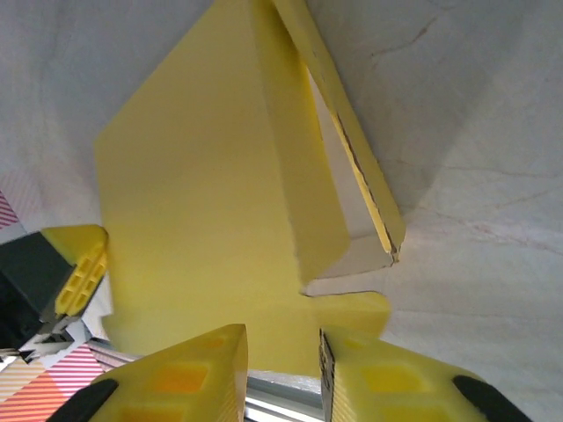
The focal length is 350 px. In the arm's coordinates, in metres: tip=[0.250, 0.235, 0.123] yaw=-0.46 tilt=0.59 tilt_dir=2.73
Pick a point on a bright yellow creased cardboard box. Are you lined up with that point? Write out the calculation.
Bright yellow creased cardboard box: pixel (223, 219)
Where the gripper would land: (389, 213)
Offset right in the picture ≈ -0.067 m
Offset up in the picture ≈ -0.005 m
Picture right, in the arm's axes = (cos(yaw), sin(yaw)) = (cos(-0.46), sin(-0.46)) = (0.896, -0.444)
Picture up, in the arm's axes = (-sin(yaw), cos(yaw)) = (0.444, 0.896)
Move = offset right × picture right + offset up × picture up = -0.067 × (0.896, -0.444) + (-0.005) × (0.444, 0.896) = (-0.062, 0.025) m
New position = tip + move = (0.250, 0.235) + (-0.062, 0.025) = (0.188, 0.260) m
Distance to move = √((-0.062)² + 0.025²) = 0.067 m
Lined up (within 0.02 m)? 0.067 ≥ 0.02, so no
